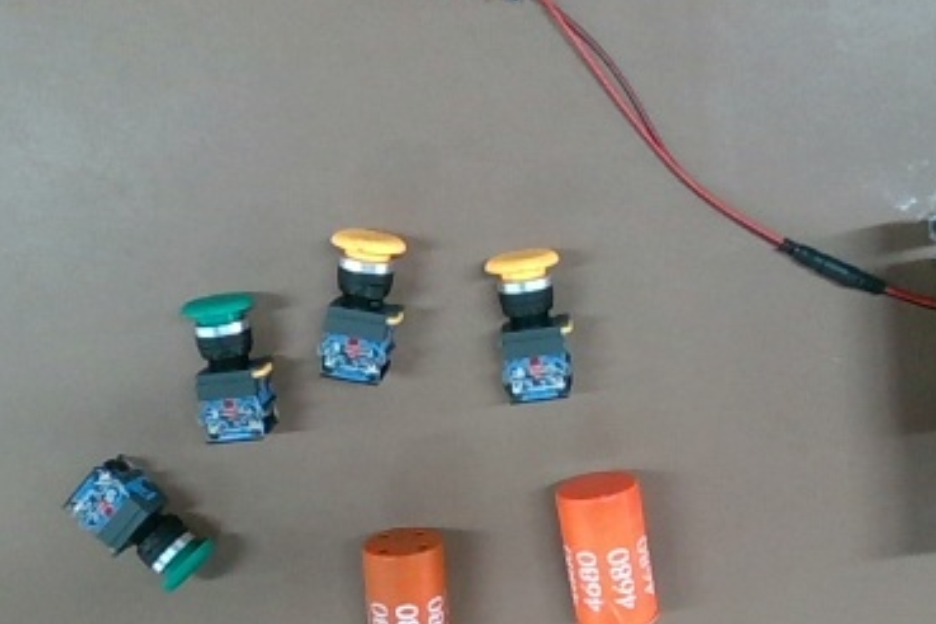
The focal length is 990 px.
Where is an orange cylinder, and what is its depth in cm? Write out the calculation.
Pixel: (407, 592)
Endpoints: (368, 610), (444, 604)
Span in the image = √((444 − 368)² + (610 − 604)²) = 76 px
True span ≈ 4.2 cm
Distance from the camera = focal length × true span / span in the image = 990 × 4.2 / 76 = 54.7 cm
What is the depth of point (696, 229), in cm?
52.7
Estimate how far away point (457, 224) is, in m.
0.533
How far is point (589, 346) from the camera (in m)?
0.545
